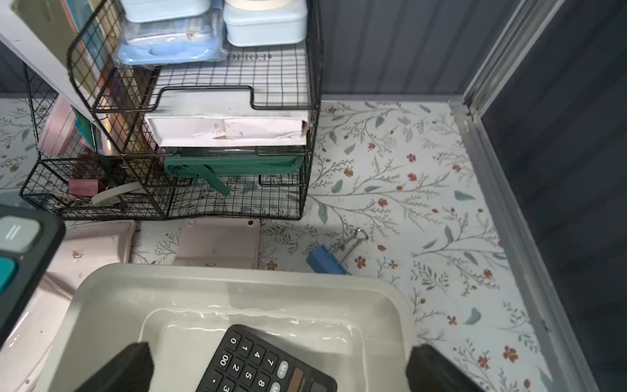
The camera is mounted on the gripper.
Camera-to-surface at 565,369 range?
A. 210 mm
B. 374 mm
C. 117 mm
B. 374 mm
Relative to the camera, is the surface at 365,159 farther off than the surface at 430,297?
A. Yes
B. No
A. Yes
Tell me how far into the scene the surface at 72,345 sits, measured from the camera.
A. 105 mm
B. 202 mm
B. 202 mm
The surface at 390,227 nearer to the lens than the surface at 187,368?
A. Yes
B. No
B. No
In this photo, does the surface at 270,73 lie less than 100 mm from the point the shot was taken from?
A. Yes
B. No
B. No
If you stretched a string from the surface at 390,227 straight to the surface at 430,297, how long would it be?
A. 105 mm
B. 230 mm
A. 105 mm
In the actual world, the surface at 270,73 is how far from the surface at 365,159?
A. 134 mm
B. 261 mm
B. 261 mm
